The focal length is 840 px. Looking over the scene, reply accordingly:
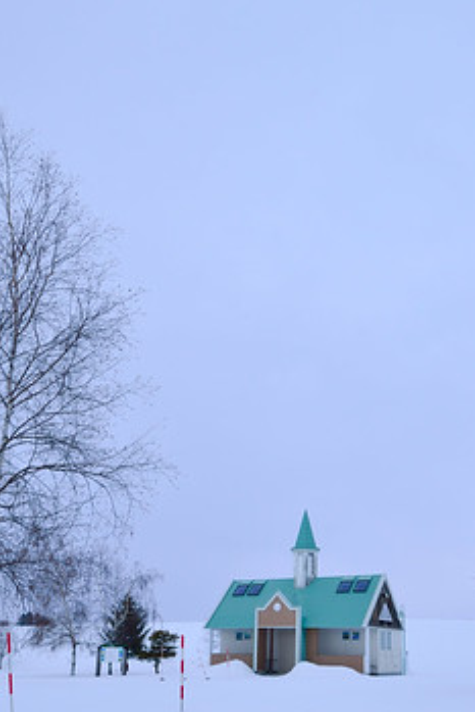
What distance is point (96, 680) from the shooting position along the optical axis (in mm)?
45193

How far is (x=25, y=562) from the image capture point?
51.4 feet

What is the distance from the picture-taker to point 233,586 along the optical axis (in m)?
58.9

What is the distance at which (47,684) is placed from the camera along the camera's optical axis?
4109cm

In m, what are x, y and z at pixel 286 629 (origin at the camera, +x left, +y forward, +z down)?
(-3.18, 53.90, 17.95)

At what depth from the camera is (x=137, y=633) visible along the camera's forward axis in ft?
200

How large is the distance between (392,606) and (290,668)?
27.5 ft

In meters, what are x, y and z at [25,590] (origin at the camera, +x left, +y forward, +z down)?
(4.04, 15.88, 4.45)

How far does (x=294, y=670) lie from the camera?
160ft

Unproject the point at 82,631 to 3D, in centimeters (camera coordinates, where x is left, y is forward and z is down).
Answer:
(1249, 6638, 2201)

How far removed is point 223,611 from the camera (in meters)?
56.5

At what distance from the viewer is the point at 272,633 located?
2146 inches

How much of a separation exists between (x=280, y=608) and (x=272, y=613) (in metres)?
0.60

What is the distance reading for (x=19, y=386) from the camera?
665 inches
